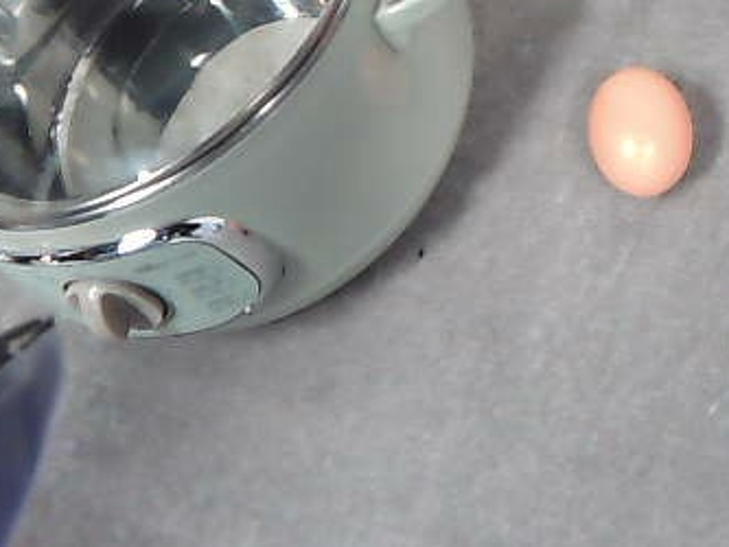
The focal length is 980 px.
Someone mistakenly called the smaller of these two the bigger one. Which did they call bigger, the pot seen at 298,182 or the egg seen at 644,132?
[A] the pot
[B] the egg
[B] the egg
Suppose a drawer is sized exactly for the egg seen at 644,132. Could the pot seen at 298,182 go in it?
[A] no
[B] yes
[A] no
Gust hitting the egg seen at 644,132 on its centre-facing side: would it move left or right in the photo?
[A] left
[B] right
[B] right
